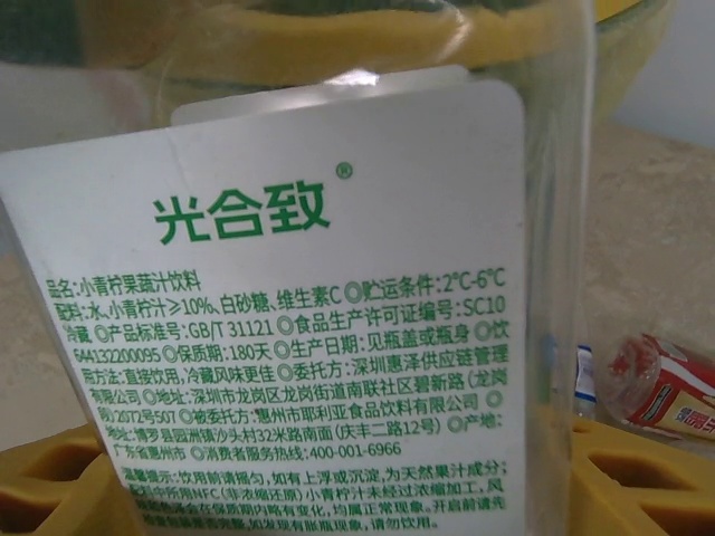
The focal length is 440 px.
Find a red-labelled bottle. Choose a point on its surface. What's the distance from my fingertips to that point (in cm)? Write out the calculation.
Where the fingertips would meet: at (358, 424), depth: about 9.4 cm
Red-labelled bottle: at (670, 392), depth: about 28.2 cm
Ahead = object depth - fingertip depth = 28.2 - 9.4 = 18.8 cm
Right of the fingertips: about 20.4 cm
Down from the fingertips: about 4.8 cm
Straight-line distance = sqrt(ahead^2 + right^2 + down^2) = sqrt(18.8^2 + 20.4^2 + 4.8^2) = 28.2 cm
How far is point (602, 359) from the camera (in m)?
0.37
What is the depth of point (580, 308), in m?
0.39
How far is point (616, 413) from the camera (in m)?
0.31
